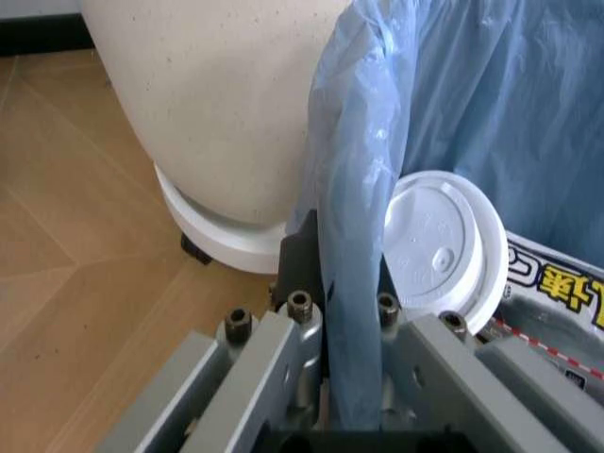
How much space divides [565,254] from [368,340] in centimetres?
16.1

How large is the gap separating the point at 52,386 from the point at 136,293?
0.143m

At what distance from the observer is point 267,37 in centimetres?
21.3

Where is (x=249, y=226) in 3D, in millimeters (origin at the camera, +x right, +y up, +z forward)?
(-71, 1, 430)

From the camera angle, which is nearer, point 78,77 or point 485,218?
point 485,218

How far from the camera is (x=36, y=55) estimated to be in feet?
2.353

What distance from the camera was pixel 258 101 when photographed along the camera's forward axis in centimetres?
24.7

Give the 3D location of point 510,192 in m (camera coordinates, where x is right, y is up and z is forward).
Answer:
(0.129, 0.016, 0.187)

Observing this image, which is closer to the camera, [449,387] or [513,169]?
[449,387]

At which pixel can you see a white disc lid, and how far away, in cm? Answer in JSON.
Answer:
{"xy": [440, 249], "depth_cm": 16.5}

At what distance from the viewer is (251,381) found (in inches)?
2.66

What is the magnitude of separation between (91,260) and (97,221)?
2.35 inches

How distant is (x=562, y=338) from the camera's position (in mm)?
146

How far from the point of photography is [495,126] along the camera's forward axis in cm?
18.2

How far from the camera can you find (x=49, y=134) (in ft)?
2.061

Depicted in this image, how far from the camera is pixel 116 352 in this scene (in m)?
0.466

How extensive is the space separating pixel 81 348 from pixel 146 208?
20.2 centimetres

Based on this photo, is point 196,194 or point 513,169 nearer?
point 513,169
